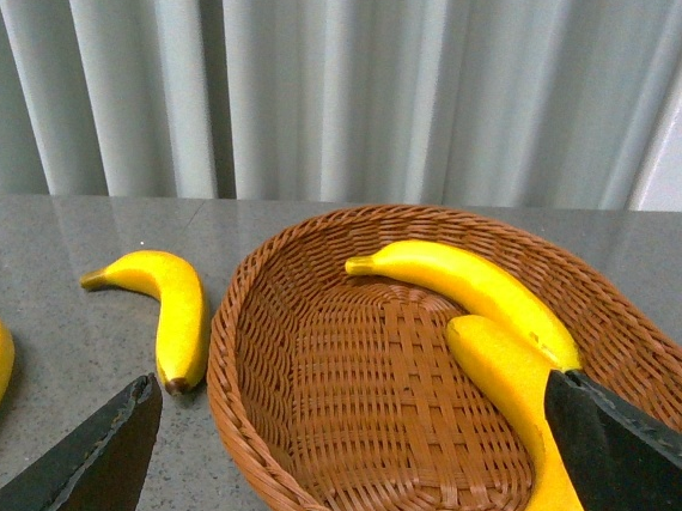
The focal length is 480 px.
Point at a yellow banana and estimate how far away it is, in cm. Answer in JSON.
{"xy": [460, 274], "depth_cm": 37.0}
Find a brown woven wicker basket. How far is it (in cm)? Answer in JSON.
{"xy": [351, 420], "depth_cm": 28.9}
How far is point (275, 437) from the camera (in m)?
0.262
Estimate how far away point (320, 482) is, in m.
0.253
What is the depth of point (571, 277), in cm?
34.0
